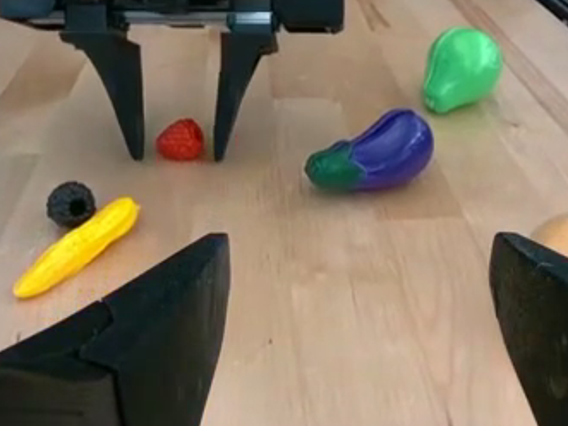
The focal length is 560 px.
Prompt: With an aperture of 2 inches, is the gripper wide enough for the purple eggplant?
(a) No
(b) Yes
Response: b

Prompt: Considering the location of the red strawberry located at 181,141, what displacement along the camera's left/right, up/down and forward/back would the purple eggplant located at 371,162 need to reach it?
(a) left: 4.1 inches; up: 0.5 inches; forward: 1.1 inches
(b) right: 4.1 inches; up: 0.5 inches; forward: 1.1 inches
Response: a

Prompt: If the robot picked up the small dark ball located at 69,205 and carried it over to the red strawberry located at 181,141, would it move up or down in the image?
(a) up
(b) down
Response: a

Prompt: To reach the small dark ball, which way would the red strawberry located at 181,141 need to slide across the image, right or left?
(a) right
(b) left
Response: b

